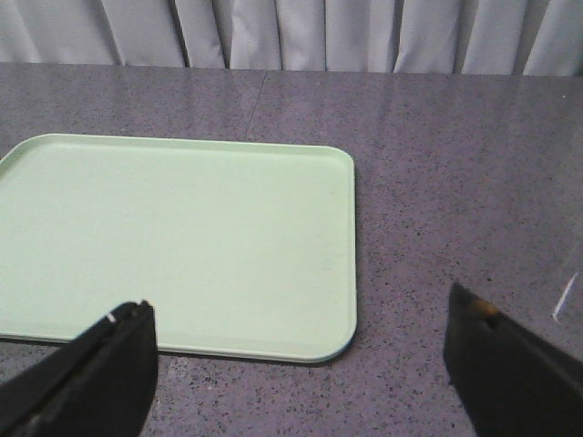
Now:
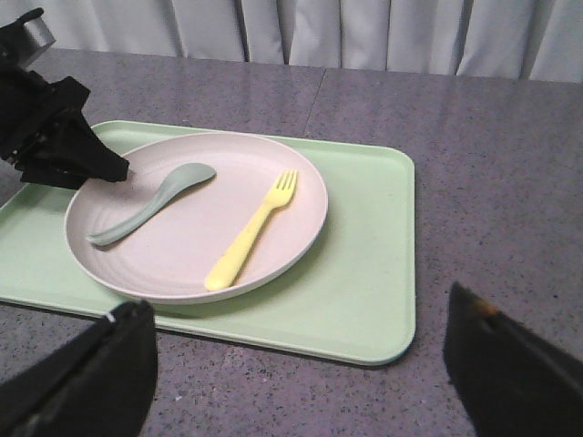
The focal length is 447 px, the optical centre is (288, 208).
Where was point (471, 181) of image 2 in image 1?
[409, 175]
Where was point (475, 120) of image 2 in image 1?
[412, 115]
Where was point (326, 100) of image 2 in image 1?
[268, 102]
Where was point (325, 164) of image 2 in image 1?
[268, 166]
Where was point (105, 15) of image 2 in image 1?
[35, 26]
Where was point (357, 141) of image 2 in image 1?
[299, 142]
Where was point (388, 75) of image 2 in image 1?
[328, 75]
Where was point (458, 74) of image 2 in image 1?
[395, 71]
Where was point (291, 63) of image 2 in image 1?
[233, 67]
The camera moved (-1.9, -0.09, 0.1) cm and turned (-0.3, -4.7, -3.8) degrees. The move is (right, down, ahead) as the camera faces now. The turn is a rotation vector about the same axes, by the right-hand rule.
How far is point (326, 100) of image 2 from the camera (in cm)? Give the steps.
Same point in image 1: (268, 102)
Lens distortion: small
Without the rotation = (268, 102) rotated by (0.3, 4.7, 3.8) degrees = (312, 100)
Shift in x = 312 - 326 = -14 px
Pixels from centre = 312 - 288 = 24 px
Depth = (focal length * move right - pixels from centre * move ahead) / shift = (447 * (-1.9) - 24 * 0.1) / (-14) = (-849.3 - 2.4) / (-14) = -851.7 / (-14) = 60.8 cm
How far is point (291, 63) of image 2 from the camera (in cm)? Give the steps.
Same point in image 1: (233, 67)
Lens distortion: small
Without the rotation = (233, 67) rotated by (0.3, 4.7, 3.8) degrees = (279, 63)
Shift in x = 279 - 291 = -12 px
Pixels from centre = 279 - 288 = -9 px
Depth = (focal length * move right - pixels from centre * move ahead) / shift = (447 * (-1.9) - (-9) * 0.1) / (-12) = (-849.3 - (-0.9)) / (-12) = -848.4 / (-12) = 70.7 cm
